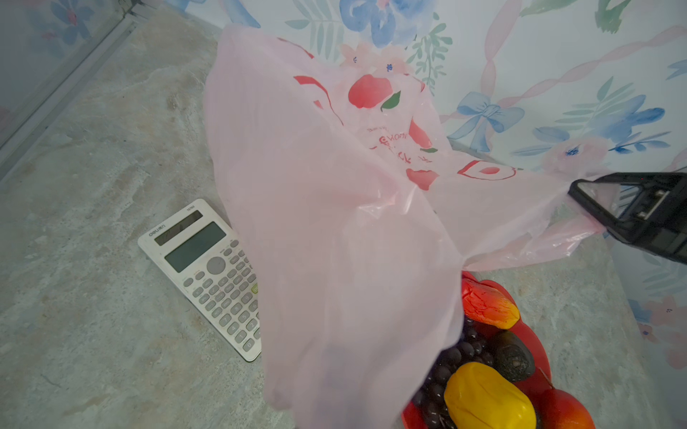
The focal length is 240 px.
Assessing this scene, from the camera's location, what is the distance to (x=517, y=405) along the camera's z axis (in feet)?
0.732

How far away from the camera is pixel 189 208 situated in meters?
0.277

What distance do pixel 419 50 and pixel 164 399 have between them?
57.6 cm

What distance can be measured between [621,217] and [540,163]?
1.497ft

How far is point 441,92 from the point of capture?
0.491 metres

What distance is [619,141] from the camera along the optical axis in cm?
53.4

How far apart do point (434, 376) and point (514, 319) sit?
15.0 centimetres

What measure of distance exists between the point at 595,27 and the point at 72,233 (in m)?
0.746

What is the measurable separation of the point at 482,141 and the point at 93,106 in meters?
0.710

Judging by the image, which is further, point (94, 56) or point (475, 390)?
point (94, 56)

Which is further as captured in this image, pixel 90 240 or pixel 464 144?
pixel 464 144

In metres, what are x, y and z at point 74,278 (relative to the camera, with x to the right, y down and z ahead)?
(-0.253, 0.052, 0.230)

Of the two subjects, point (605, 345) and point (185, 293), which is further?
point (605, 345)

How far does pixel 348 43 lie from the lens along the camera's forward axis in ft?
1.421

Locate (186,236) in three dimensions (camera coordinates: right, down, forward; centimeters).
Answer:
(-16.7, 1.6, 26.6)

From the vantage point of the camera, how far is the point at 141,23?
0.367 meters

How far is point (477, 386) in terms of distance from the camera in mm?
242

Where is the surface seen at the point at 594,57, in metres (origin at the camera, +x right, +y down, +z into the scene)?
(0.438, -0.261, 0.410)

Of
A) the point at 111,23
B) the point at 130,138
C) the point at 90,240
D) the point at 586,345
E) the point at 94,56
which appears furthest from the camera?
the point at 586,345

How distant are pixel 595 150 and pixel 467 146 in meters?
0.287

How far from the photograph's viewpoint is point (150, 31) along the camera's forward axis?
0.364 m

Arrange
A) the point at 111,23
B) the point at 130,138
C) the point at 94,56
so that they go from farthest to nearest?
the point at 111,23 > the point at 94,56 > the point at 130,138

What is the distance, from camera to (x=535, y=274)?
488mm
